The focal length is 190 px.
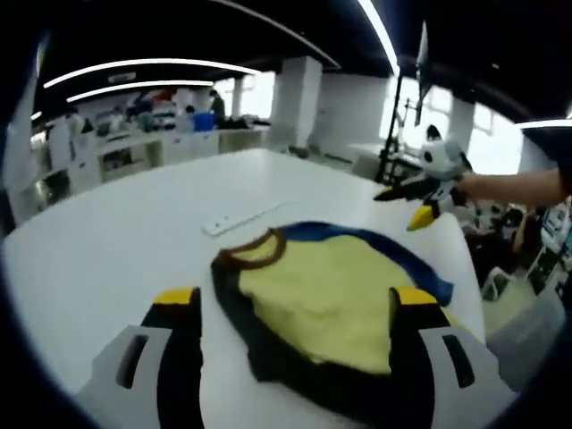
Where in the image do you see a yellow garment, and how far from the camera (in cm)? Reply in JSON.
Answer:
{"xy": [332, 304], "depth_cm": 24.0}

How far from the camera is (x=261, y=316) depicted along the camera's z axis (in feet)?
0.643

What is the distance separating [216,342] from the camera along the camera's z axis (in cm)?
17.0

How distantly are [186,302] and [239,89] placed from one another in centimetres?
622.3

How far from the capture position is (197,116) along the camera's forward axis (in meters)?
2.104

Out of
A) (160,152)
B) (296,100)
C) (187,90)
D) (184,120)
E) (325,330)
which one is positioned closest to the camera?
(325,330)

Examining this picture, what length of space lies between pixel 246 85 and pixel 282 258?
596.1 cm

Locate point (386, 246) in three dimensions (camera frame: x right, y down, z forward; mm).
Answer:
(190, 73, 351)

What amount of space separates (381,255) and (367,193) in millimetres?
416

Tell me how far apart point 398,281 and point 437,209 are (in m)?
0.128

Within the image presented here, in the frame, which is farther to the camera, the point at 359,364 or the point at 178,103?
the point at 178,103

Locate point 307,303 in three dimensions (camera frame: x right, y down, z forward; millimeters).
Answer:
(19, 127, 238)

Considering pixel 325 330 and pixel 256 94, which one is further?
pixel 256 94

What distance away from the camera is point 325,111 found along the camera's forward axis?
437.5 centimetres

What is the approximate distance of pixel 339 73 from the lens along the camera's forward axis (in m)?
3.905

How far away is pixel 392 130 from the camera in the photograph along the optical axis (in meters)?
0.881

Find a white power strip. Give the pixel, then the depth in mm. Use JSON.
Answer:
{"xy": [237, 220], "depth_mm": 413}

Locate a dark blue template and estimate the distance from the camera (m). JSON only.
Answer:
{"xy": [420, 263], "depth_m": 0.317}

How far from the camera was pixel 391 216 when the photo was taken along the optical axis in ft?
1.744

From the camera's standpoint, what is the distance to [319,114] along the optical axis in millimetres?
4472
